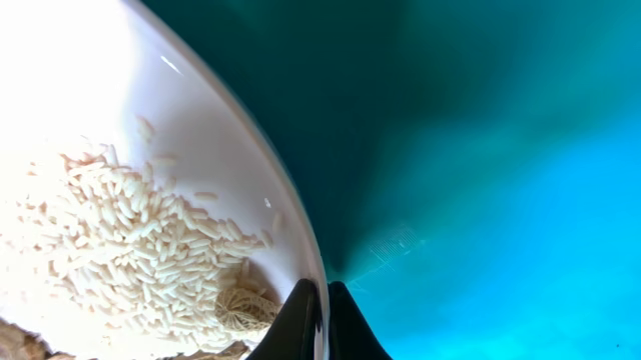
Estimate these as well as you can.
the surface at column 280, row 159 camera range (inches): 3.2
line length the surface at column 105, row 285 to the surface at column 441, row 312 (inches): 3.9
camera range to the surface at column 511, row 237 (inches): 3.4
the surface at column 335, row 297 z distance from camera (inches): 3.1
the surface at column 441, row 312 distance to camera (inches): 4.1
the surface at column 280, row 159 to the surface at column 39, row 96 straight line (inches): 2.1
